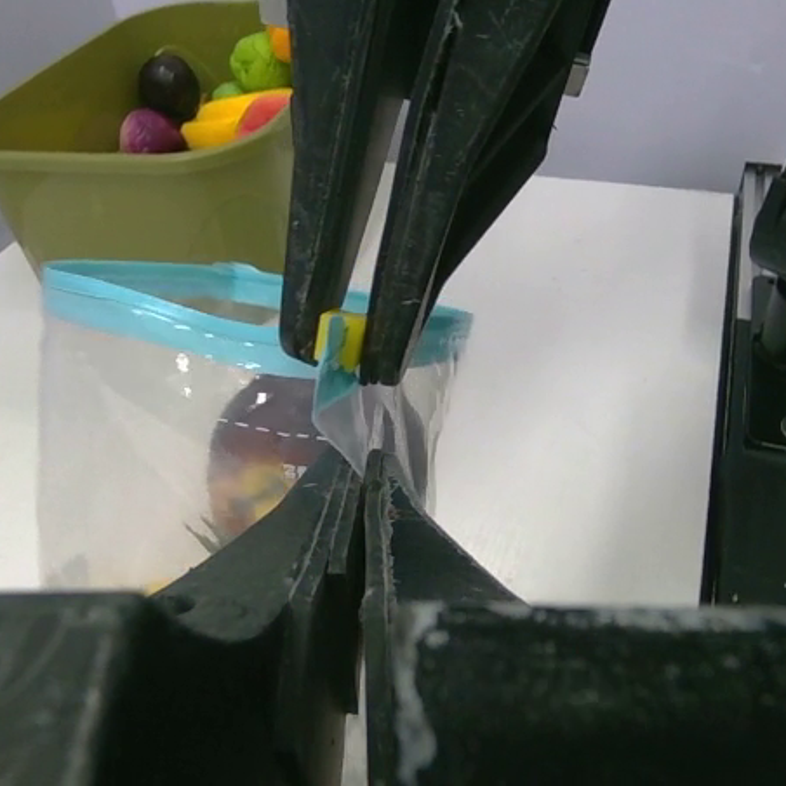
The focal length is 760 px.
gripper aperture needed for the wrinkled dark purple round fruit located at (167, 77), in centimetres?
6.6
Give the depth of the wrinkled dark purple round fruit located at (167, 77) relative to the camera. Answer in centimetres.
79.5
